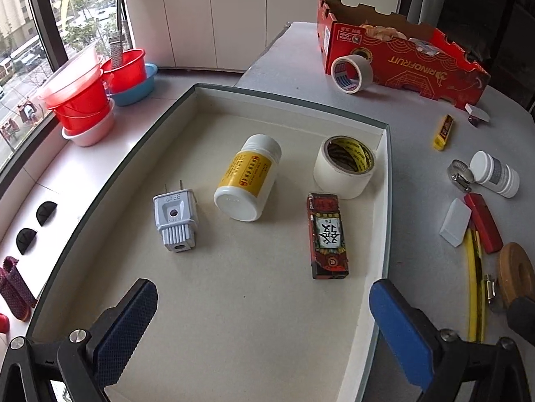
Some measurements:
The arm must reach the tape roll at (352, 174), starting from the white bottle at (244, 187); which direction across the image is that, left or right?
Right.

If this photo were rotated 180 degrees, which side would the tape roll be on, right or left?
Left.

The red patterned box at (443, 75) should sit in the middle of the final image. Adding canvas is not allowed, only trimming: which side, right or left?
Left.

